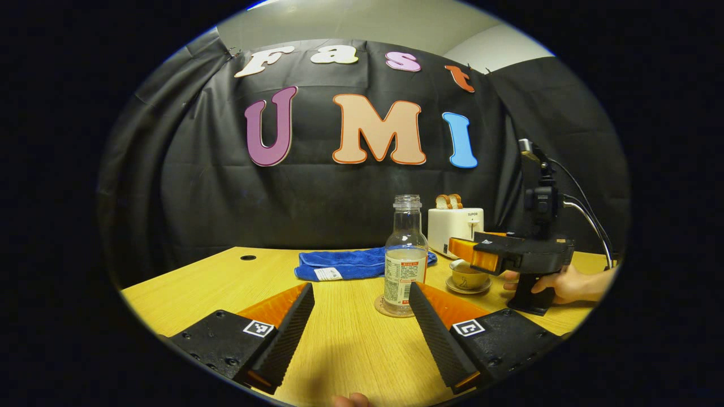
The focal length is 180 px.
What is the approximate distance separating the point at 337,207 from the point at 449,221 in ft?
1.163

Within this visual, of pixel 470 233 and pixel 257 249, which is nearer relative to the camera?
pixel 470 233

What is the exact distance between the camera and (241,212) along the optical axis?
53.9 cm

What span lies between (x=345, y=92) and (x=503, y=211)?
3.028 feet

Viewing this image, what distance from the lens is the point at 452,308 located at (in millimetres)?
91

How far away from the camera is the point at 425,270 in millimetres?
218

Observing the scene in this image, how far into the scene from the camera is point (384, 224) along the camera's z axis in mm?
619

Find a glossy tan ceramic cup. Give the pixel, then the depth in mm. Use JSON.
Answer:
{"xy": [469, 278], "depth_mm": 241}

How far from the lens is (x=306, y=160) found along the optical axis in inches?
21.63

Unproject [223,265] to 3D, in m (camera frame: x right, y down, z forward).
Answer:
(-0.391, 0.189, 0.379)

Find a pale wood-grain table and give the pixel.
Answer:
[215, 280]

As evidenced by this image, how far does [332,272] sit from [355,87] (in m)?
0.700

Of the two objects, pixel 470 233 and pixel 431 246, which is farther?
pixel 431 246

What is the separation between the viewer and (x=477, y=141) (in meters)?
0.636

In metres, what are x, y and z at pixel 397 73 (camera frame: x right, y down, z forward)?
(0.159, -0.657, 0.567)

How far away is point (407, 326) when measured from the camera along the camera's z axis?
0.191 metres

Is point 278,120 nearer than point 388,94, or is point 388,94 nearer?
point 278,120

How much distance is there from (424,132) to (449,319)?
67.5 cm

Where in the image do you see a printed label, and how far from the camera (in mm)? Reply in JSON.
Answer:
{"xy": [405, 257], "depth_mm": 208}

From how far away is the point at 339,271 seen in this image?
37.4 centimetres
